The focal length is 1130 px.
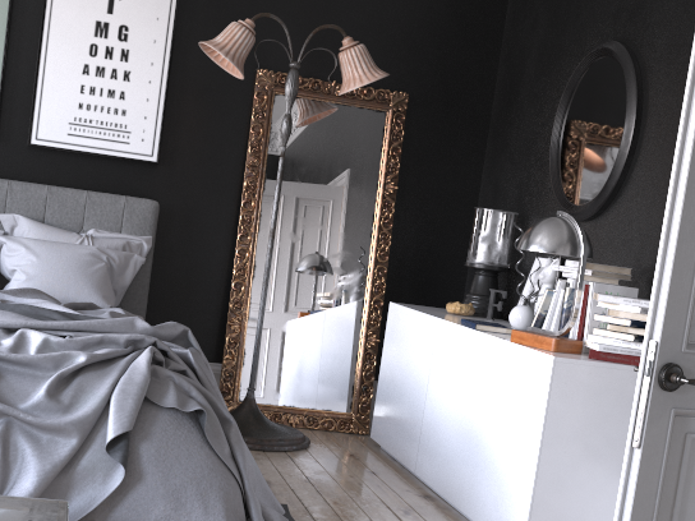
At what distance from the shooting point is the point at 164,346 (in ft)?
15.0

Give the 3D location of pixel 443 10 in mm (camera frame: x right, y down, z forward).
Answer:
(612, -1589, 7392)

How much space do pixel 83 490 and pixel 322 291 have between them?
3.20 m

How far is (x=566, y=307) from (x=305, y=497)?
1492 mm

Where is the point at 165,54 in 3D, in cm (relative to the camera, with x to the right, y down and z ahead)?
(-111, -125, 694)

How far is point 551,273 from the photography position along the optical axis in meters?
5.50

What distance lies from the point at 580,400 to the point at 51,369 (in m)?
2.10

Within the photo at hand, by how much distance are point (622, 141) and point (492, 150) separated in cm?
190

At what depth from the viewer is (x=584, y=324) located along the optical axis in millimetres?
5003

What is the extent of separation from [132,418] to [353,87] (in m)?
2.89

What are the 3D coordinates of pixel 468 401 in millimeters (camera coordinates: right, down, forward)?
(572, 670, 5369)

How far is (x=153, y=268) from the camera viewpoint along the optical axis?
704cm

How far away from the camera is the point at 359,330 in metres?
7.21

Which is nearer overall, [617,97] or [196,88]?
[617,97]

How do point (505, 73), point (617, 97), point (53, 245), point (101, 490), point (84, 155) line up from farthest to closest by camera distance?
1. point (505, 73)
2. point (84, 155)
3. point (53, 245)
4. point (617, 97)
5. point (101, 490)

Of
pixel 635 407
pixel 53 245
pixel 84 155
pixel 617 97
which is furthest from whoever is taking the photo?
pixel 84 155

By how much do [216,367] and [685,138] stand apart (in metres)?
4.54

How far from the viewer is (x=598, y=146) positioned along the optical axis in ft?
19.2

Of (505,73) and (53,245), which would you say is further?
(505,73)

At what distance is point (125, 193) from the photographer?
698 cm

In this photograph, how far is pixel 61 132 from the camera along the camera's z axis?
682 cm

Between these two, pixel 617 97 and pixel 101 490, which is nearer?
pixel 101 490

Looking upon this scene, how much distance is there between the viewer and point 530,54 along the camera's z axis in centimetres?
699
